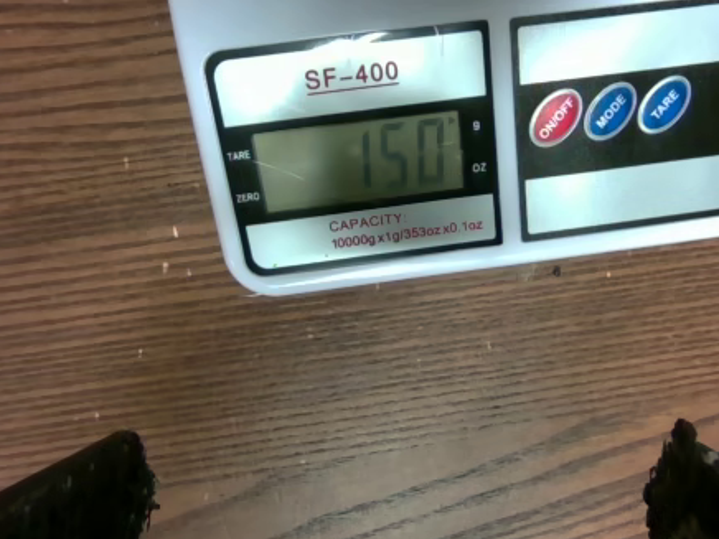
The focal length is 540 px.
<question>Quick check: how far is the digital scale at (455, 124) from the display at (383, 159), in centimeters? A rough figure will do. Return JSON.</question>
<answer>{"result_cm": 2}</answer>
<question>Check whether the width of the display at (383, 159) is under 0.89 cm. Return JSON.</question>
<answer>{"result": false}</answer>
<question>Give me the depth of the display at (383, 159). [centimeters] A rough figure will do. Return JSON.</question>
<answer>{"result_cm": 14}</answer>
